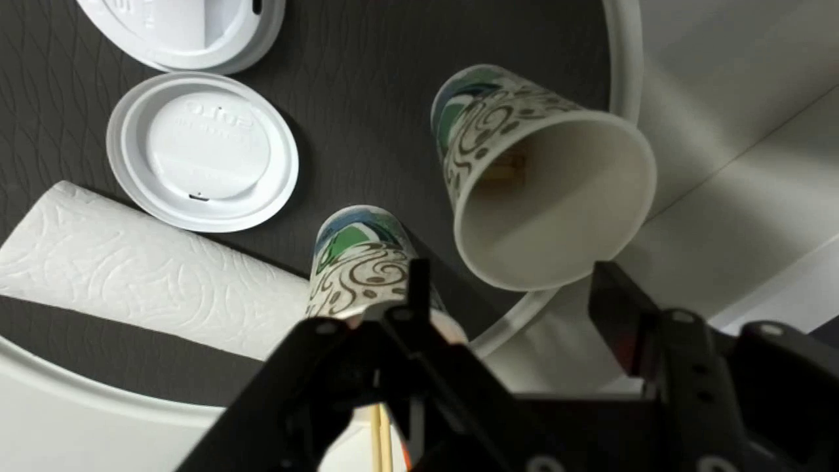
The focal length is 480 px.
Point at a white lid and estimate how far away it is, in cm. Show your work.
Position in the image: (202, 148)
Endpoints: (202, 73), (202, 231)
Apparent size = 231 - 73 = 158 px
Physical size ≈ 9.1 cm
Depth = focal length × physical size / apparent size = 480 × 9.1 / 158 = 27.6 cm
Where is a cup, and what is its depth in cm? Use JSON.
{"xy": [365, 253], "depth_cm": 26.1}
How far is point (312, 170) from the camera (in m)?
0.291
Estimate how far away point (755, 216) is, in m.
0.349
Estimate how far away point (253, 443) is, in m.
0.081
